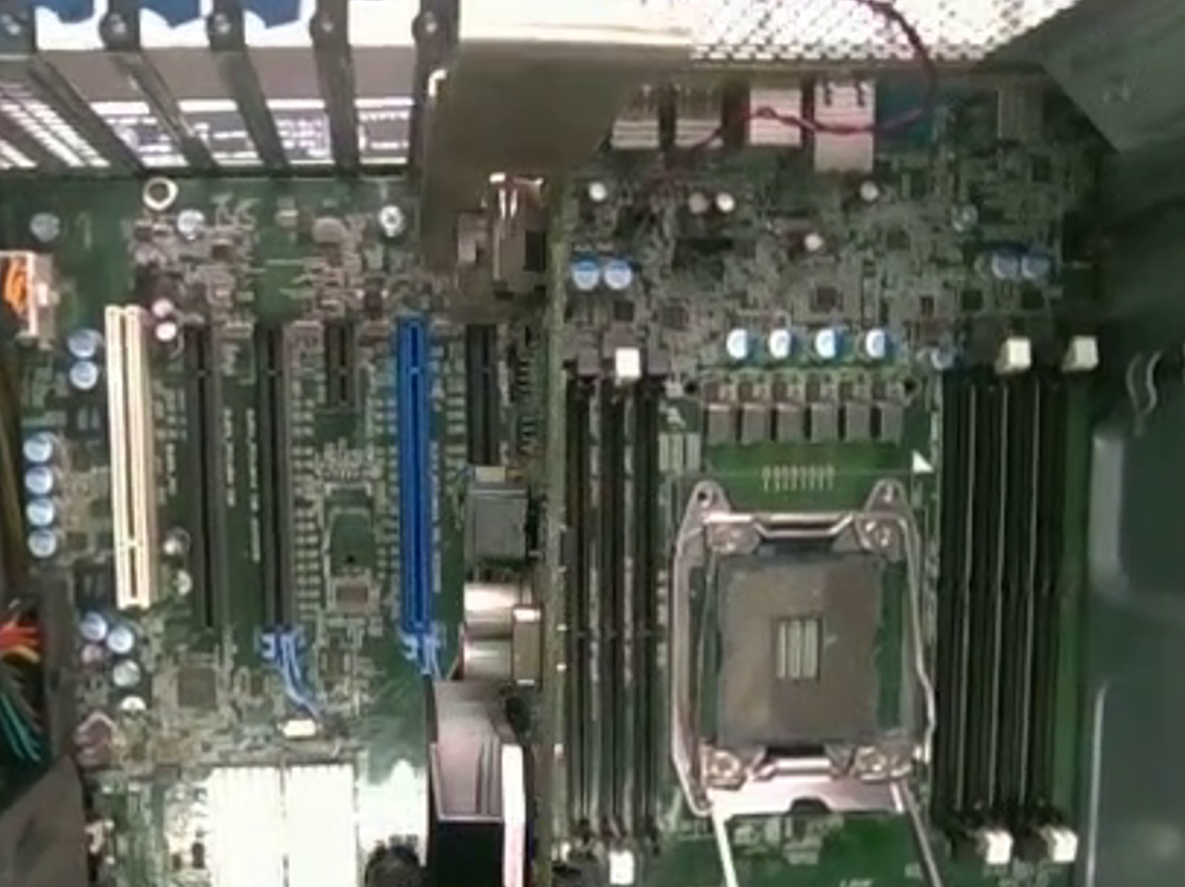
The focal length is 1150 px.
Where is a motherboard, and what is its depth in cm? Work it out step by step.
Position in the image: (725, 491)
Endpoints: (36, 567), (1075, 567)
Apparent size = 1075 − 36 = 1039 px
True size ≈ 31.4 cm
Distance = focal length × true size ÷ apparent size = 1150 × 31.4 ÷ 1039 = 34.8 cm
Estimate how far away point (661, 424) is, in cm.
34.2
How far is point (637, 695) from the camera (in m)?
0.348
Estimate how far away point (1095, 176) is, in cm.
34.1
